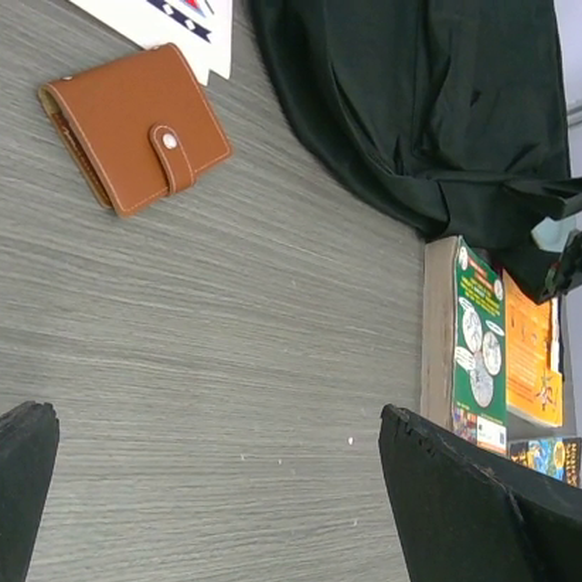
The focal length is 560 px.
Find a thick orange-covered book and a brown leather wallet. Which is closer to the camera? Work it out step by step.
Thick orange-covered book: at (531, 324), depth: about 66.1 cm
Brown leather wallet: at (135, 121), depth: about 31.8 cm
Compare the depths: 31.8 < 66.1
Answer: brown leather wallet
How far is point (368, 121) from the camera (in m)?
0.441
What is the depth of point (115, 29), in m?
0.333
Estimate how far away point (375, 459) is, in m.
0.452
